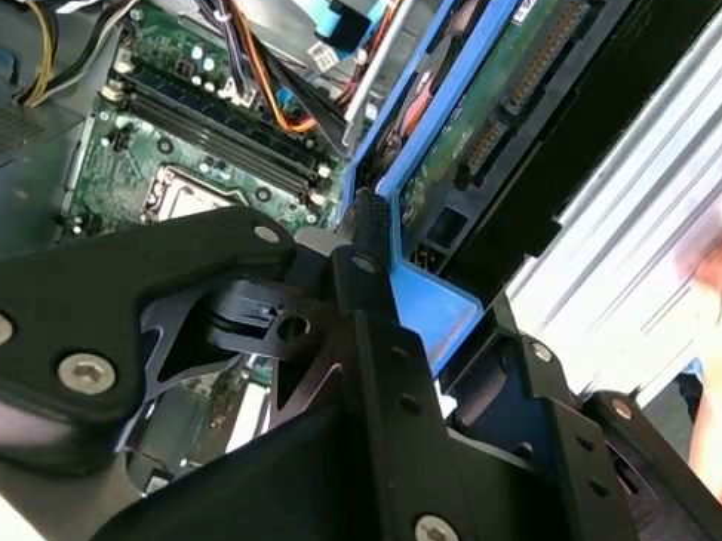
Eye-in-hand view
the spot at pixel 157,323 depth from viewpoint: 8.7 cm
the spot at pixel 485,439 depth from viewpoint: 11.5 cm
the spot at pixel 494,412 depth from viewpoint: 11.7 cm
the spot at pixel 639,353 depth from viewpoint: 50.4 cm
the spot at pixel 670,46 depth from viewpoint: 10.7 cm
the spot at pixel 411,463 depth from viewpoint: 7.0 cm
